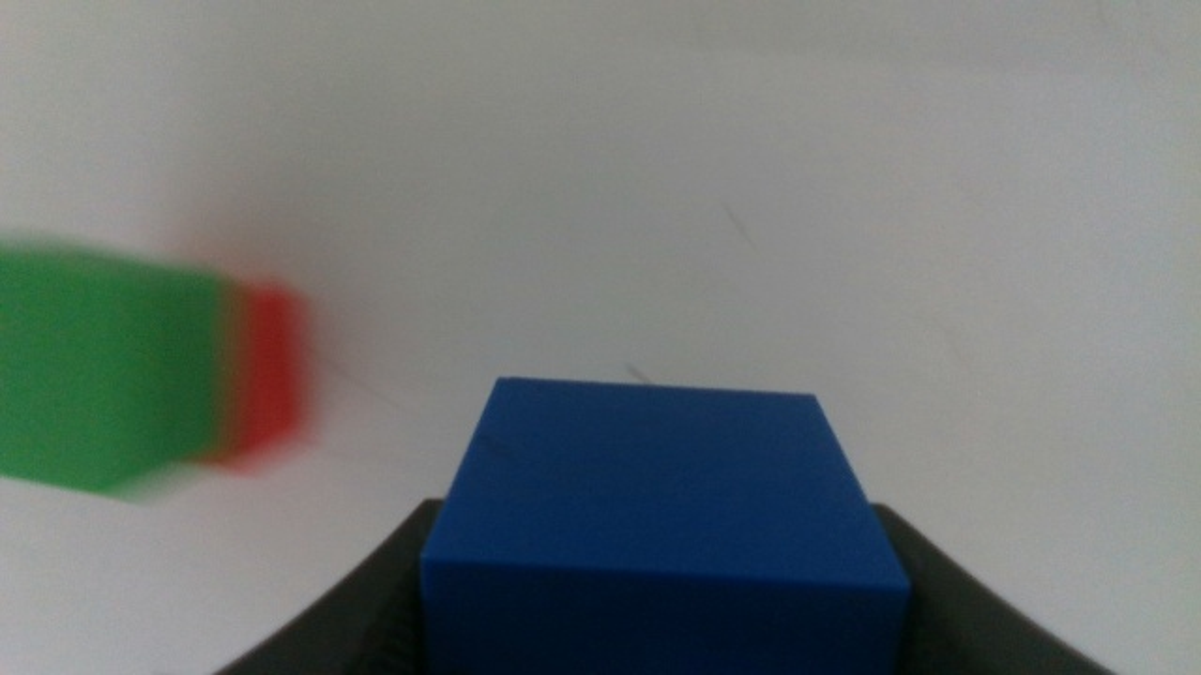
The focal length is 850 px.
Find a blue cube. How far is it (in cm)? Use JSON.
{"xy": [657, 544], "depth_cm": 9.8}
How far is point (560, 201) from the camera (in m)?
0.282
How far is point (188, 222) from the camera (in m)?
0.284
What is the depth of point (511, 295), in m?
0.285
